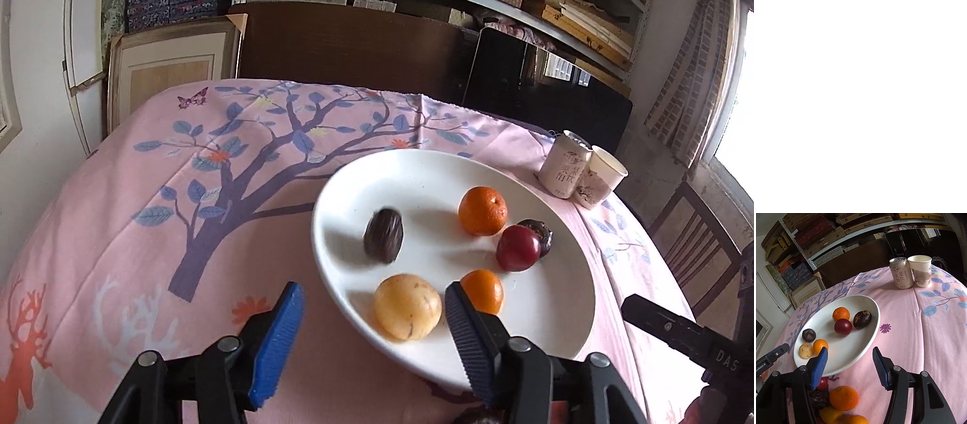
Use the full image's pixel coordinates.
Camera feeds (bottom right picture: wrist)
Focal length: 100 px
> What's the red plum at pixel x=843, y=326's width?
1.6 inches
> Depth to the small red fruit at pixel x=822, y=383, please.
6.3 inches
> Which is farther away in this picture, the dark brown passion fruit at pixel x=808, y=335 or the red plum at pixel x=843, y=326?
The dark brown passion fruit
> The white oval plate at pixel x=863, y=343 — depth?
7.7 inches
